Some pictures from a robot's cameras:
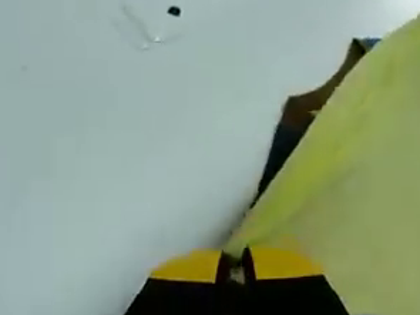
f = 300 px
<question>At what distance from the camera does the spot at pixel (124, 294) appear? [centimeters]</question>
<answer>14.3 centimetres</answer>
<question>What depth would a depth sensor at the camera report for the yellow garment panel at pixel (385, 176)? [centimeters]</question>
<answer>19.6 centimetres</answer>
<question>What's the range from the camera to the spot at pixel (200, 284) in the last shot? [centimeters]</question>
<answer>8.5 centimetres</answer>
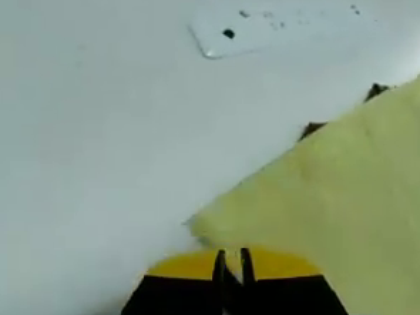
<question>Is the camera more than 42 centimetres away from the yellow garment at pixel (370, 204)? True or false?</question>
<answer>False</answer>
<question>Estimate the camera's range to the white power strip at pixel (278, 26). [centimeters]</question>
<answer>26.4 centimetres</answer>
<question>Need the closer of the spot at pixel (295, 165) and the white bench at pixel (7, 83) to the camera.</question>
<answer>The white bench at pixel (7, 83)</answer>
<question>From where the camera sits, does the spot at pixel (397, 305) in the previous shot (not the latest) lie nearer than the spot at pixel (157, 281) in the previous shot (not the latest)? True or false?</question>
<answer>False</answer>
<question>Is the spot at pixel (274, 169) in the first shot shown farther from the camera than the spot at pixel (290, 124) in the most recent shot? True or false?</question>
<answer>False</answer>
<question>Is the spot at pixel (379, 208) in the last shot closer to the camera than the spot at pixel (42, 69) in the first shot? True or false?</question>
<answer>False</answer>
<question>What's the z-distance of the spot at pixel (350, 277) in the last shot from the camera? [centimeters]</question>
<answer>18.9 centimetres</answer>
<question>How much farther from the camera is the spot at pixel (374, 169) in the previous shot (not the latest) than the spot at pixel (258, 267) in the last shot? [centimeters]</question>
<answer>10.1 centimetres</answer>
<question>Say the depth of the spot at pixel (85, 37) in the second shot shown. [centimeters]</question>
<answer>19.0 centimetres</answer>
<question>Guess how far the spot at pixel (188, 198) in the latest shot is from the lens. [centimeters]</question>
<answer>17.8 centimetres</answer>
